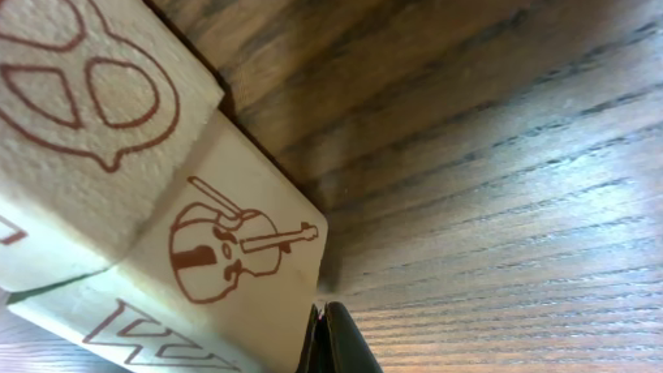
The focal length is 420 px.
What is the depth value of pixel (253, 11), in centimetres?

approx. 5.2 centimetres

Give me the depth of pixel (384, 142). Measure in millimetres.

approx. 64 millimetres

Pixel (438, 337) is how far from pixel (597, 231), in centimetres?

approx. 5.2 centimetres

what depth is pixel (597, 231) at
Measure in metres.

approx. 0.069 metres

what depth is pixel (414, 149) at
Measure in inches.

approx. 2.5 inches

